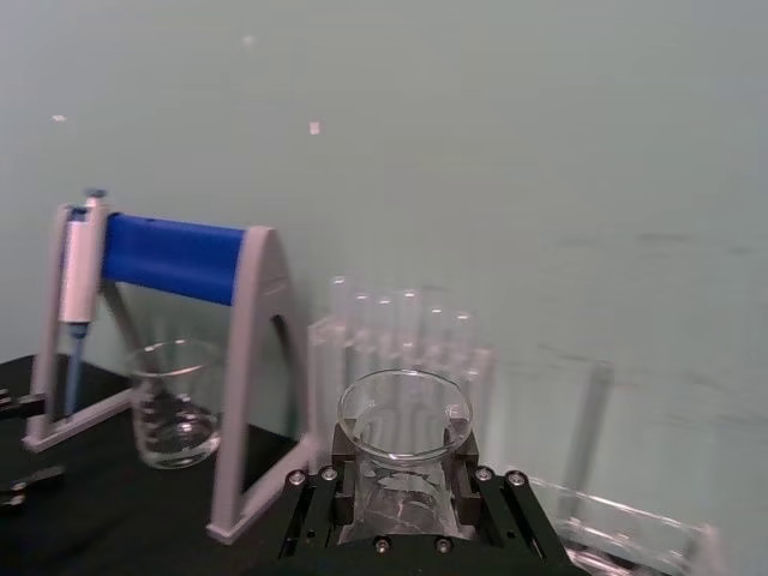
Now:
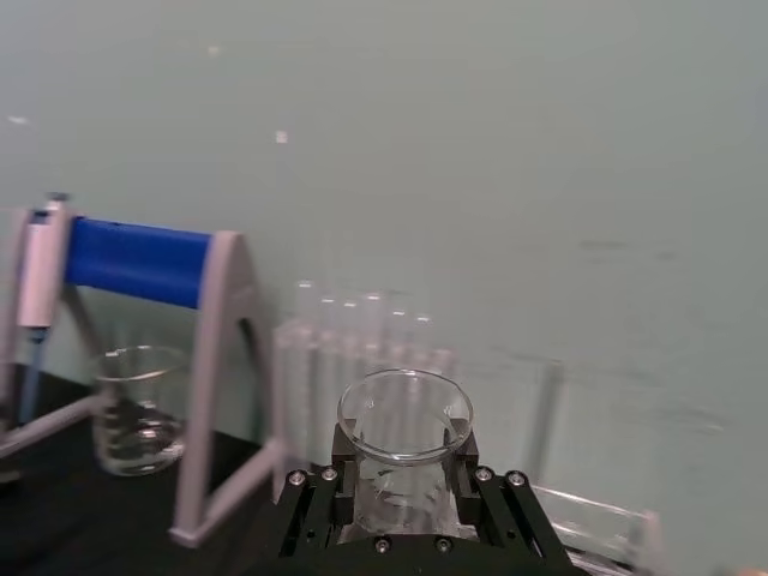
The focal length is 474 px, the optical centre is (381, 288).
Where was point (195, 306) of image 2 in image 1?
[228, 302]
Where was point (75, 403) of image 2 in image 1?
[115, 396]
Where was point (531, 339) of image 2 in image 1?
[577, 338]
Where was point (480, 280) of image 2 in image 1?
[523, 276]
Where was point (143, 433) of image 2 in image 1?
[180, 427]
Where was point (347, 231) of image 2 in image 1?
[382, 224]
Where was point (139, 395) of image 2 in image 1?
[177, 388]
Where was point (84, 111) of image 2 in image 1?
[121, 107]
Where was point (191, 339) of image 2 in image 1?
[226, 333]
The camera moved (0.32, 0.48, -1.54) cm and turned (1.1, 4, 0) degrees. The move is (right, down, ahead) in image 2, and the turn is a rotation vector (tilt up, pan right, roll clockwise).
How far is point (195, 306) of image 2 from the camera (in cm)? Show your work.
Same point in image 1: (228, 302)
Lens distortion: small
Without the rotation = (228, 302) rotated by (-1.1, -4, 0) degrees = (190, 312)
Disparity in y = 312 - 306 = 6 px, too small to triangulate
Estimated depth ≈ 42.8 cm
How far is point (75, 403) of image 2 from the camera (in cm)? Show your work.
Same point in image 1: (115, 396)
Lens distortion: small
Without the rotation = (115, 396) rotated by (-1.1, -4, 0) degrees = (68, 411)
Disparity in y = 411 - 403 = 8 px, too small to triangulate
Estimated depth ≈ 61.8 cm
